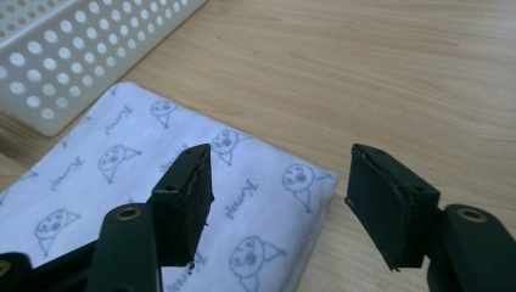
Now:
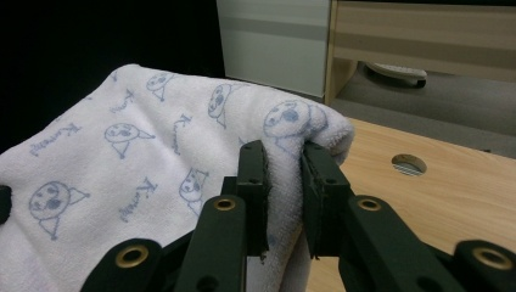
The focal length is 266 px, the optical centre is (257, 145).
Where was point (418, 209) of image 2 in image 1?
[364, 23]
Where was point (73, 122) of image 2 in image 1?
moved
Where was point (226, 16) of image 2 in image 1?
out of view
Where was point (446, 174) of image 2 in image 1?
out of view
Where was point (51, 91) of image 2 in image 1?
out of view
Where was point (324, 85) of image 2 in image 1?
out of view
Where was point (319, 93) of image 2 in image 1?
out of view
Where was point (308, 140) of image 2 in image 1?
moved
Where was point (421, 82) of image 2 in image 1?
out of view
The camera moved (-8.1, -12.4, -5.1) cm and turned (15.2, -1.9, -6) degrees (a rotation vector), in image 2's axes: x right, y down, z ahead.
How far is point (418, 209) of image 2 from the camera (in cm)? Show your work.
Same point in image 1: (364, 23)
Lens distortion: small
Without the rotation = (364, 23) rotated by (-15.2, 1.9, 6) degrees = (374, 111)
Parallax in y = 111 − 209 = -98 px
Pixels from centre = 111 − 145 = -34 px
Depth = (focal length × move down − pixels from centre × move ahead) / parallax = (266 × (-12.4) − (-34) × (-5.1)) / (-98) = (-3298.4 − 173.4) / (-98) = -3471.8 / (-98) = 35.4 cm
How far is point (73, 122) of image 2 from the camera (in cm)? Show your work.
Same point in image 1: it moved, so can't triangulate
Depth by eye ≈ 16.5 cm
